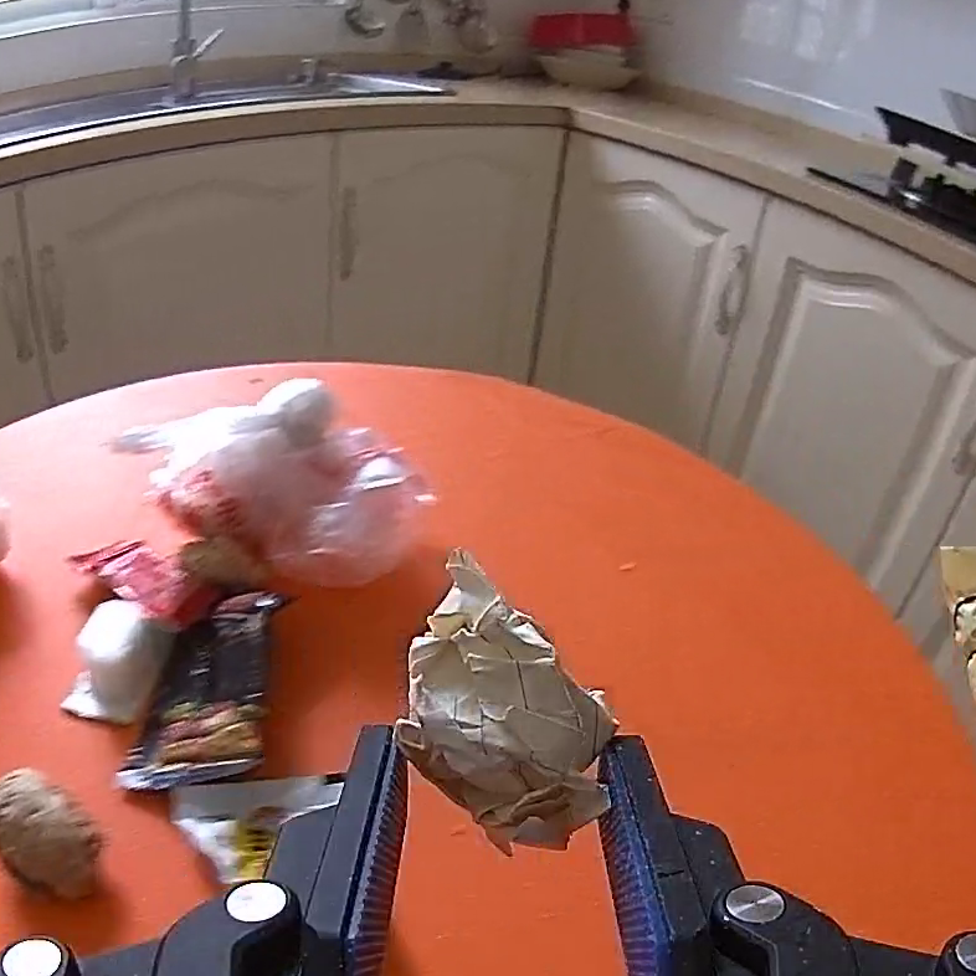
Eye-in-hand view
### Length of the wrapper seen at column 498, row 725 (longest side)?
The physical length of the wrapper seen at column 498, row 725 comes to roughly 3.8 centimetres.

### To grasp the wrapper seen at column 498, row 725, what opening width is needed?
For the wrapper seen at column 498, row 725, the width is 2.7 centimetres.

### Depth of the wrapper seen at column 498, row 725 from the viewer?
The camera sees the wrapper seen at column 498, row 725 at a depth of 11.1 centimetres.

